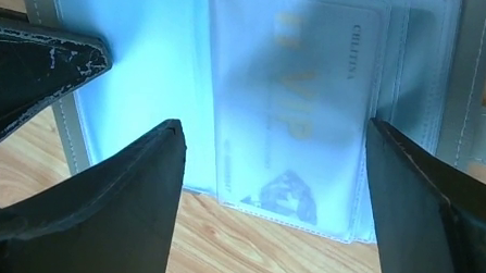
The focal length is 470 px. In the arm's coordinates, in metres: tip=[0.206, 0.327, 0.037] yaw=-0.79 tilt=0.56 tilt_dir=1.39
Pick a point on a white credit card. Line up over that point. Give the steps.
White credit card: pixel (298, 37)
Where the gripper would land: (271, 109)
Gap right in the image ≈ 0.010 m
Gap up in the image ≈ 0.027 m
Image right, in the arm's axes = (cos(yaw), sin(yaw)) = (cos(-0.79), sin(-0.79)) = (0.704, -0.710)
Image up, in the arm's axes = (-sin(yaw), cos(yaw)) = (0.710, 0.704)
Move = gap right × image right + gap up × image up = 0.010 × (0.704, -0.710) + 0.027 × (0.710, 0.704) = (0.026, 0.012) m
Target = tip + move = (0.206, 0.327) + (0.026, 0.012) = (0.232, 0.339) m
Length of the move = √(0.026² + 0.012²) = 0.029 m
Lined up already (within 0.02 m)? 0.029 ≥ 0.02, so no
